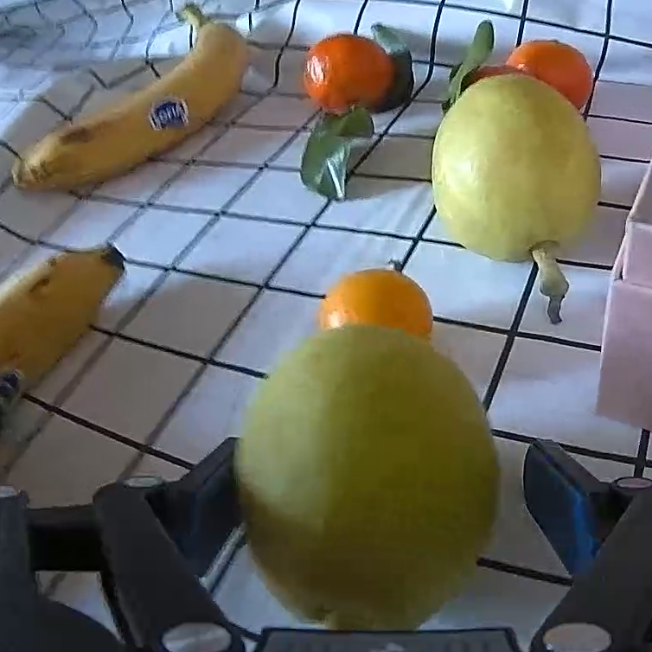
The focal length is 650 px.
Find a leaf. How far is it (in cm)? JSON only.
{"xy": [337, 135], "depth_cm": 27.7}
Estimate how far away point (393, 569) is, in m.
0.098
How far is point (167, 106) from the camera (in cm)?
31.8
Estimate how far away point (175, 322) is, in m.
0.230
